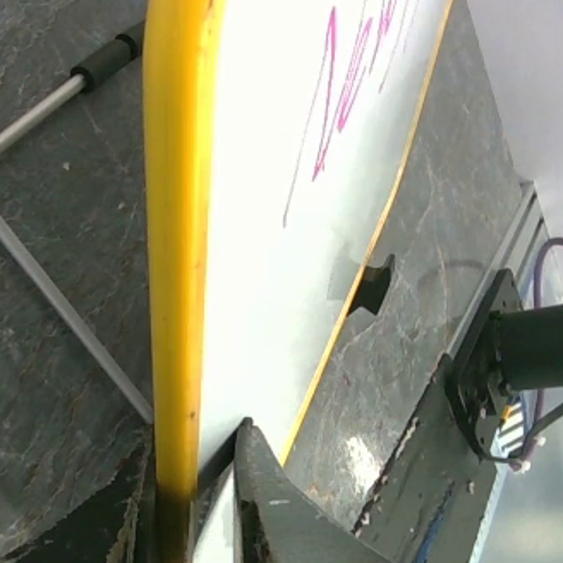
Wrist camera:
With respect to the gripper tips, the lateral displacement of the board at (290, 54) is 14 millimetres to the right.
The depth of the board at (290, 54) is 90 millimetres.
